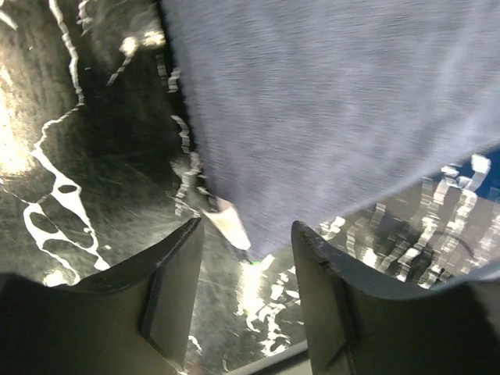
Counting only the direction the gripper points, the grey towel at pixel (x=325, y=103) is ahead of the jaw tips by 7cm.
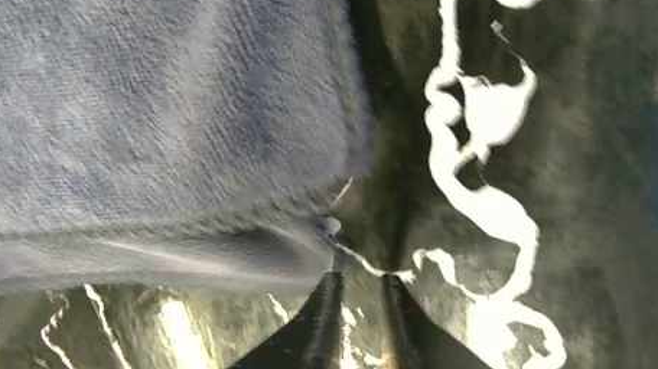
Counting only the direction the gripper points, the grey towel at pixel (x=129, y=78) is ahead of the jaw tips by 2cm.
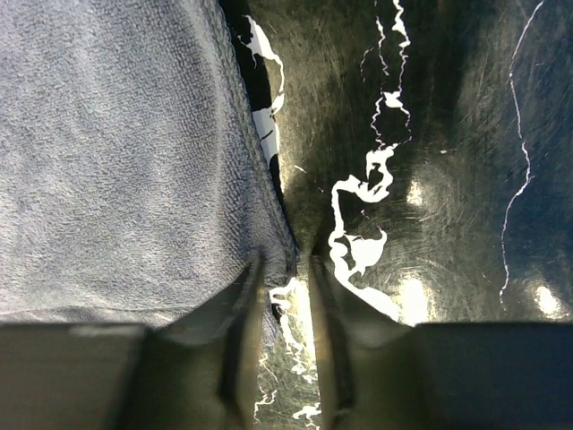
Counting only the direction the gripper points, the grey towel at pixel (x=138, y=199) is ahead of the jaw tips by 2cm.
